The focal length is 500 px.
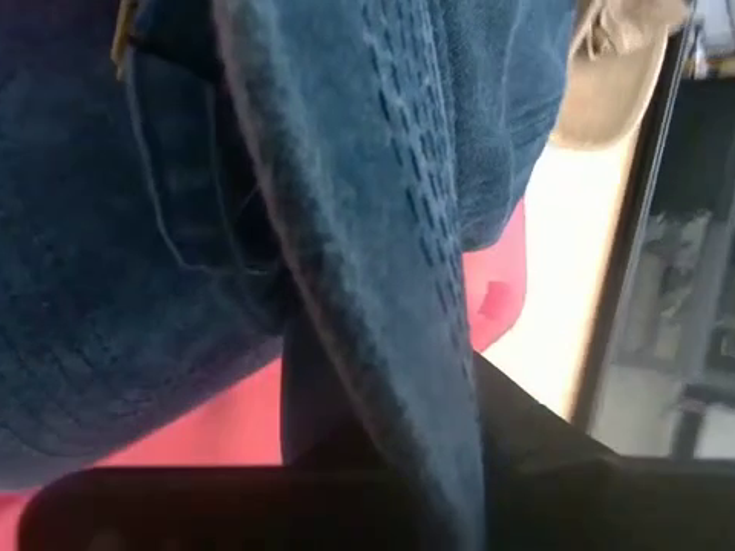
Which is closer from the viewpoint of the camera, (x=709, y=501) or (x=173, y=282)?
(x=709, y=501)

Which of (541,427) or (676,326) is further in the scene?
(676,326)

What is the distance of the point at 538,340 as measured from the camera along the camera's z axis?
40.6 cm

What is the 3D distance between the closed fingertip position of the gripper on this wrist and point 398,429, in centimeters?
4.7

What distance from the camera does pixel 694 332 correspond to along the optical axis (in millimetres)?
2589

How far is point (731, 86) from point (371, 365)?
276.8 centimetres

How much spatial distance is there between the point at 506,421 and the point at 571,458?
1.2 centimetres

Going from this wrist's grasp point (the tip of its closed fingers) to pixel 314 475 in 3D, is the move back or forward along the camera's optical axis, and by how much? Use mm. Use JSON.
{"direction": "back", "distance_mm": 74}

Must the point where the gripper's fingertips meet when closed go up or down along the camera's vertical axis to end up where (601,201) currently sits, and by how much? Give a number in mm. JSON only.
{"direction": "up", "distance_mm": 88}

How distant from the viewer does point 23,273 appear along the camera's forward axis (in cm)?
9.9

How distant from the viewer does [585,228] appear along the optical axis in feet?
1.424

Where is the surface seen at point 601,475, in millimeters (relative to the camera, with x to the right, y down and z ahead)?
(21, 18, 42)

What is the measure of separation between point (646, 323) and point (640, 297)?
0.155 metres

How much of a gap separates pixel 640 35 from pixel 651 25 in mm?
12

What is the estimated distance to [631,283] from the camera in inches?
19.37

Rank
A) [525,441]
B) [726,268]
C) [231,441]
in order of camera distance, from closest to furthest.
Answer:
[525,441] → [231,441] → [726,268]

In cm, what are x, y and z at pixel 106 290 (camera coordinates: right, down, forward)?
(-5.4, 0.3, 10.3)

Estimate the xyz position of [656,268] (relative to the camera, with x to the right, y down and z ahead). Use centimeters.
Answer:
(167.6, -4.0, 280.2)

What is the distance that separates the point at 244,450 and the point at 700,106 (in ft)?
8.782

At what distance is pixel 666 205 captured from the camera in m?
2.263

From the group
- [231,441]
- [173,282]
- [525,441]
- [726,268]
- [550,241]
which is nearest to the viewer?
[525,441]

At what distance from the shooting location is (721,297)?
2595 millimetres

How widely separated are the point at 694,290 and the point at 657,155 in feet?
8.513

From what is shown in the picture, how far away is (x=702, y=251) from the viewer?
2.613m

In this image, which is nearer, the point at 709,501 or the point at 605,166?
the point at 709,501

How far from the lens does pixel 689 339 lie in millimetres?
2601

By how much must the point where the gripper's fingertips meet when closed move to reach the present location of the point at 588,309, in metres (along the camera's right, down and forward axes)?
(0.200, 0.014, 0.362)
